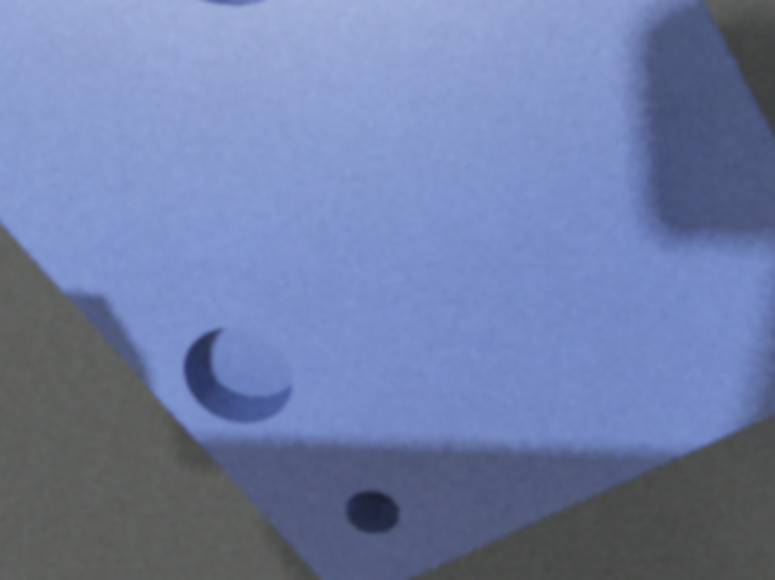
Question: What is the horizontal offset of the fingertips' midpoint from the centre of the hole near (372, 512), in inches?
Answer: 1.8

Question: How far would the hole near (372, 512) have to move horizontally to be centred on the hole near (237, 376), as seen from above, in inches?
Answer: 1.3

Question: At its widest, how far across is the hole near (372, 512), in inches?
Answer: 0.4

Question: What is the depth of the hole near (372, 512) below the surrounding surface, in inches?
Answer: 0.4

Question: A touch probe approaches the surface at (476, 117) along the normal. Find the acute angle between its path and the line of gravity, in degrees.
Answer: 0

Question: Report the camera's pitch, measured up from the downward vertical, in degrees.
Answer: 26

